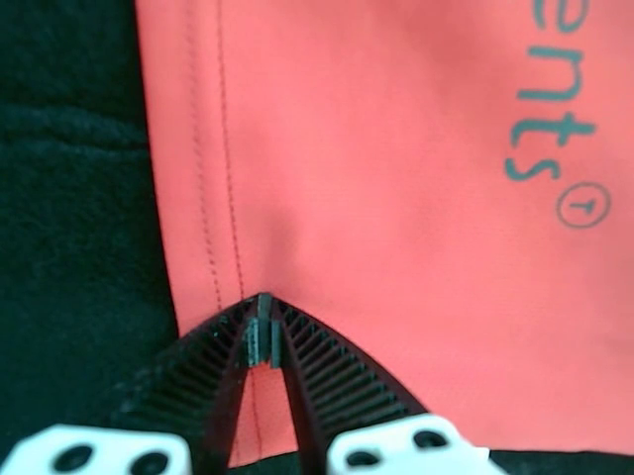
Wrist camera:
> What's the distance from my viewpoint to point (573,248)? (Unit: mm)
From the lens, point (573,248) is about 144 mm away.
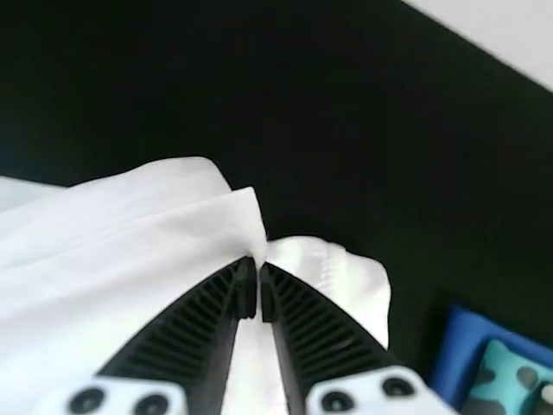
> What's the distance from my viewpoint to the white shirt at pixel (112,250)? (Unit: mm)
From the lens, the white shirt at pixel (112,250) is about 154 mm away.
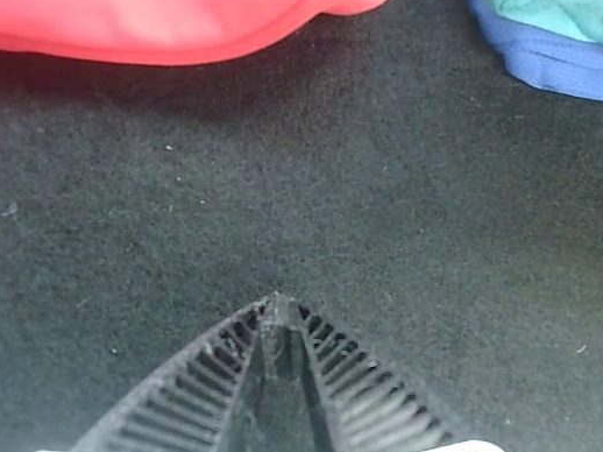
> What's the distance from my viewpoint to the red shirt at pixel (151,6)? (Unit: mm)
From the lens, the red shirt at pixel (151,6) is about 132 mm away.
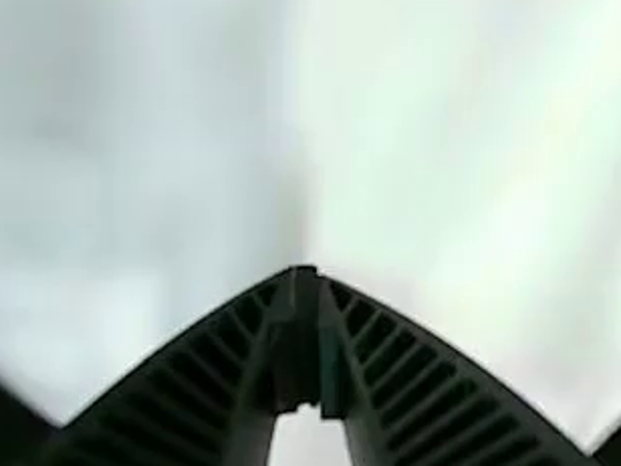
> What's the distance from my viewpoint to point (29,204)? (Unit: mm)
From the lens, point (29,204) is about 172 mm away.
